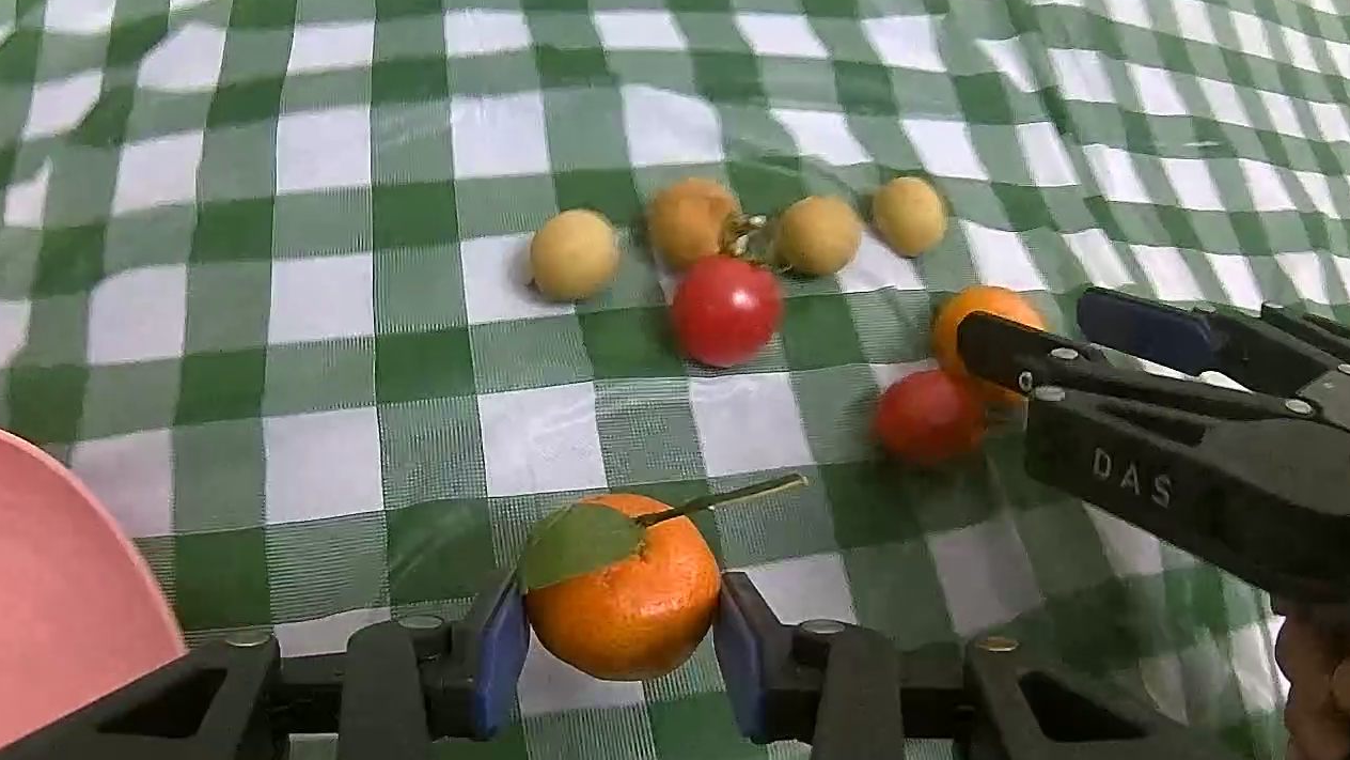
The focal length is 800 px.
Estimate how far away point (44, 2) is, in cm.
24.7
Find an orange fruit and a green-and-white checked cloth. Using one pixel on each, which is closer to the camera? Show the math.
Orange fruit: pixel (631, 620), depth ≈ 12.7 cm
Green-and-white checked cloth: pixel (216, 27), depth ≈ 26.4 cm
Compare the depths: 12.7 < 26.4
Answer: orange fruit
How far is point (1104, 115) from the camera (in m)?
0.327
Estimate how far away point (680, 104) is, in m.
0.278
